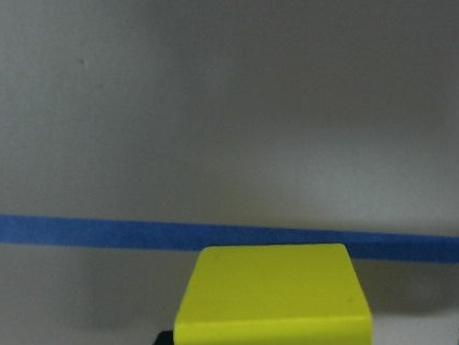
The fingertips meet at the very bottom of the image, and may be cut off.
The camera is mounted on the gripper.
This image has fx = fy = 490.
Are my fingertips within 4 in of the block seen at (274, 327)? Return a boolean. True
